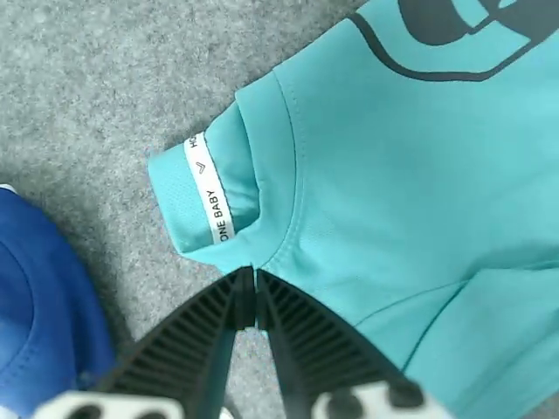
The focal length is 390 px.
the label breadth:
11 mm.
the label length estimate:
49 mm.
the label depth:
175 mm.
